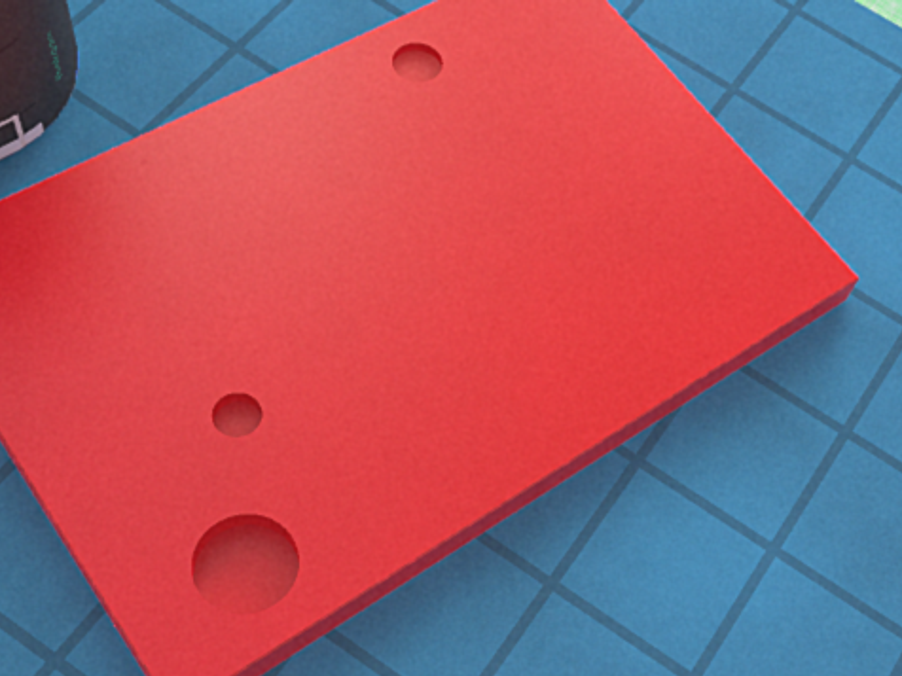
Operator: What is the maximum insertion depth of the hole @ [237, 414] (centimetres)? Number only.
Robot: 0.5
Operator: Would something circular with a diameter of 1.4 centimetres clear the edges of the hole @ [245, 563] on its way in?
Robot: Yes
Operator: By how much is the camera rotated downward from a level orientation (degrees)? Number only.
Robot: 61
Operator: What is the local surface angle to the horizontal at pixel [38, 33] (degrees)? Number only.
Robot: 90
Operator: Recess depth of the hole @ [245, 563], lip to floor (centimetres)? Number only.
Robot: 0.7
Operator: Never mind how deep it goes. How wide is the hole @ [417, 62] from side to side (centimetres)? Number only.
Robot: 1.5
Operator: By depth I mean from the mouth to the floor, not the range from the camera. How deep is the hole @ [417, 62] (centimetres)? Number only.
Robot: 0.4
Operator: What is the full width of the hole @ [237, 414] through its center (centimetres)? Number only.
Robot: 1.2
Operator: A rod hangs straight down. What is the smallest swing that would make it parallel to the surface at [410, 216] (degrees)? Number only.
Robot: 90
